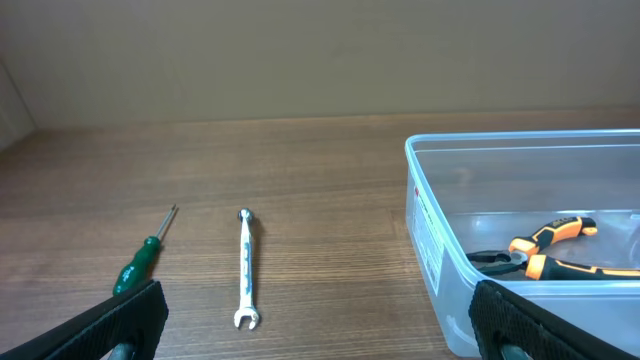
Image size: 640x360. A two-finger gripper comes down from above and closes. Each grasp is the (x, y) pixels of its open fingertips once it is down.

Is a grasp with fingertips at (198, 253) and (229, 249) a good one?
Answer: No

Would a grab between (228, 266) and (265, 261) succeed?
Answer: Yes

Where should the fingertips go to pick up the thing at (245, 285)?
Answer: [[231, 265], [264, 260]]

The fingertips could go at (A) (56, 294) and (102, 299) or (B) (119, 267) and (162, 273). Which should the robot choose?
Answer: B

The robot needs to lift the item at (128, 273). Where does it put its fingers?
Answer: [[124, 264], [162, 265]]

